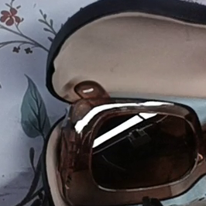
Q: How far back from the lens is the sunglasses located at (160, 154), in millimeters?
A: 111mm.
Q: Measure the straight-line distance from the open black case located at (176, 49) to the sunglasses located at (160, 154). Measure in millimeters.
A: 46mm.
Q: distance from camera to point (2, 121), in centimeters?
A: 11.9cm.
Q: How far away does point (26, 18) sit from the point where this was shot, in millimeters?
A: 144mm.
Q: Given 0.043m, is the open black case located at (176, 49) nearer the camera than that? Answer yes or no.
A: No.
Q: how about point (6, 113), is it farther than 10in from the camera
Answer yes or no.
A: No.
